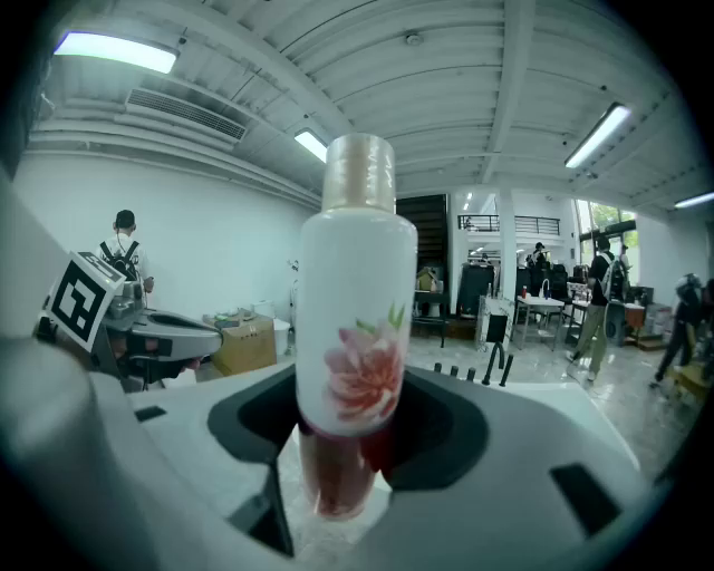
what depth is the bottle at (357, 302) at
0.05 metres
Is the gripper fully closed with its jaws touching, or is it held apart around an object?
The gripper's jaws are held apart around an object.
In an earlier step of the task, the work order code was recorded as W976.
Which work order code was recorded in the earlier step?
The work order code recorded earlier was W976.
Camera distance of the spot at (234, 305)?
2.07 metres
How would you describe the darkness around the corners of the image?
Heavy, dark vignetting
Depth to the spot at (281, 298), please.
2.80 metres
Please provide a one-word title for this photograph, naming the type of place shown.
Workshop
